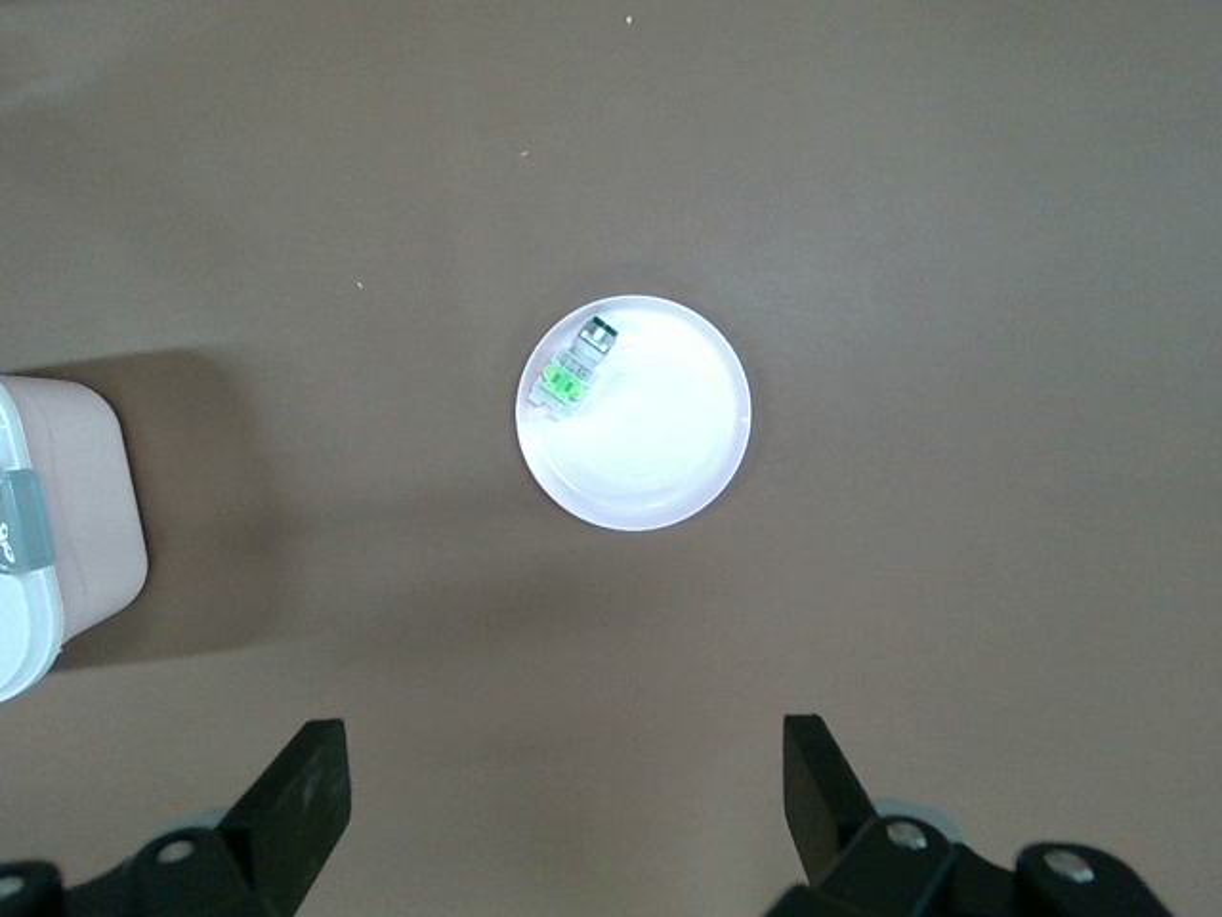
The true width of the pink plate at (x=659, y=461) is 185mm.
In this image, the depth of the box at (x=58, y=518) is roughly 502mm.
